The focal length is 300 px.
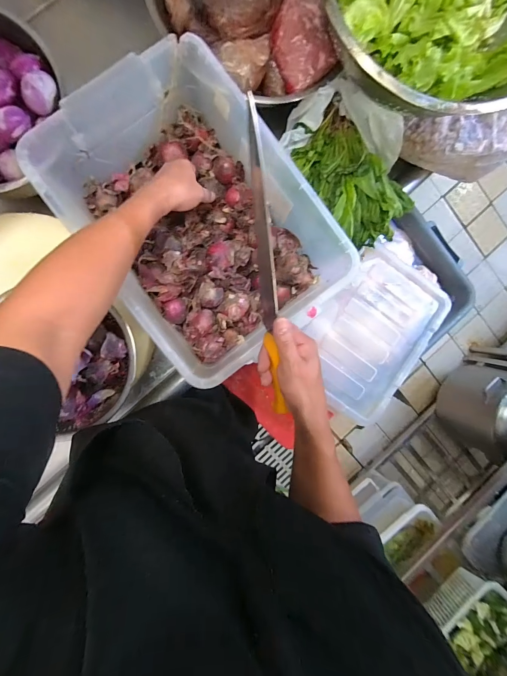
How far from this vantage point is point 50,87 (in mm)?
434

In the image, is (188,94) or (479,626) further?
(479,626)

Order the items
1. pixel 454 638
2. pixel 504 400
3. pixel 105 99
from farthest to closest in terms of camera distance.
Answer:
pixel 504 400
pixel 454 638
pixel 105 99

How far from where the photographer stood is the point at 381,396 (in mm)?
782

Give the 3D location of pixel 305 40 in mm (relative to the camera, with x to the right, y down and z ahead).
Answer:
(78, -447, 456)

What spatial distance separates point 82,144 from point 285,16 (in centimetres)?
35.9

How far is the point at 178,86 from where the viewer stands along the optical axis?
47.5cm

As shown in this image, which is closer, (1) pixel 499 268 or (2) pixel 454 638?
(2) pixel 454 638

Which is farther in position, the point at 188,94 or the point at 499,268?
the point at 499,268

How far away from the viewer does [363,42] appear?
43.6 centimetres

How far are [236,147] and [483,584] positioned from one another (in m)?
1.374

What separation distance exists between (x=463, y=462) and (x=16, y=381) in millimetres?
1989

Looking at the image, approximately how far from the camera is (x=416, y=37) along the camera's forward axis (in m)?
0.436

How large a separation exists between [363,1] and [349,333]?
1.950 feet

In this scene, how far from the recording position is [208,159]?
1.780ft

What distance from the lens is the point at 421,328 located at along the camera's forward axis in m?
0.808

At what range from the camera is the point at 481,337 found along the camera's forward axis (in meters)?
1.591

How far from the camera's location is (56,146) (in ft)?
1.408

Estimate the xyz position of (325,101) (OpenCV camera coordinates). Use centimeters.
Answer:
(12.2, -40.3, 51.7)

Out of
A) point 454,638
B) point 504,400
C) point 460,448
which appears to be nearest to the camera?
point 454,638

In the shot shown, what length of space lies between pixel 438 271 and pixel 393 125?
1.533 ft

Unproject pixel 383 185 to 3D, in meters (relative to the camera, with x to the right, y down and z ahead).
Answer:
(0.249, -0.293, 0.583)

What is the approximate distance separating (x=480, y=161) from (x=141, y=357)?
2.274 feet
